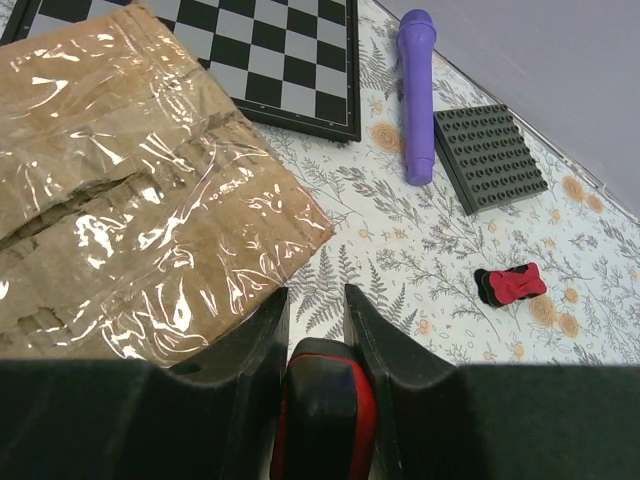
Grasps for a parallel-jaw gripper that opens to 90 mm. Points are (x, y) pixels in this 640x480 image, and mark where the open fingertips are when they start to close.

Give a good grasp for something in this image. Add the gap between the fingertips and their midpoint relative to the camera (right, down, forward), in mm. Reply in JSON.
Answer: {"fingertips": [[500, 265], [517, 308]], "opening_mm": 49, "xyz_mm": [206, 47, 427]}

